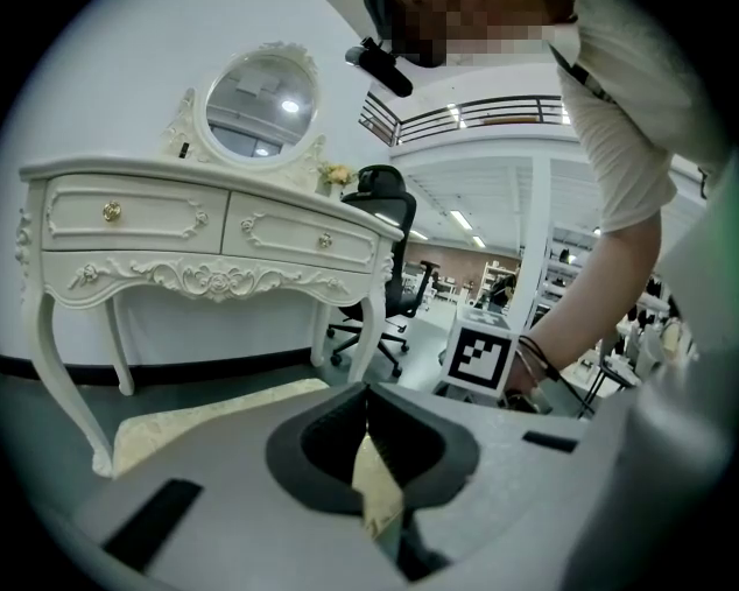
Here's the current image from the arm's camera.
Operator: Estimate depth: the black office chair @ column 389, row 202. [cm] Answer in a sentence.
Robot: Judging by eye, the black office chair @ column 389, row 202 is 77.9 cm from the camera.
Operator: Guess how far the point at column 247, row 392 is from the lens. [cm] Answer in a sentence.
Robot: The estimated depth of the point at column 247, row 392 from the camera is 63.0 cm.
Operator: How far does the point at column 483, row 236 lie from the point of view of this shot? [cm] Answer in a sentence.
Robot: The point at column 483, row 236 sits 502.7 cm from the camera.
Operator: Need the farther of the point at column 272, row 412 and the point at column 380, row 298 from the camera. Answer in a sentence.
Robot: Of the point at column 272, row 412 and the point at column 380, row 298, the camera is farther from the point at column 380, row 298.
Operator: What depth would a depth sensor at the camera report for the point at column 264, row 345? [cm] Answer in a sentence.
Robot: The distance from the camera to the point at column 264, row 345 is 76.4 cm.
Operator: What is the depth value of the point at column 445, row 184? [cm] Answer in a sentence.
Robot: The scene depth at the point at column 445, row 184 is 328.4 cm.
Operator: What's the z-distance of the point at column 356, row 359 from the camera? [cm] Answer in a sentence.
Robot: The point at column 356, row 359 sits 64.8 cm from the camera.
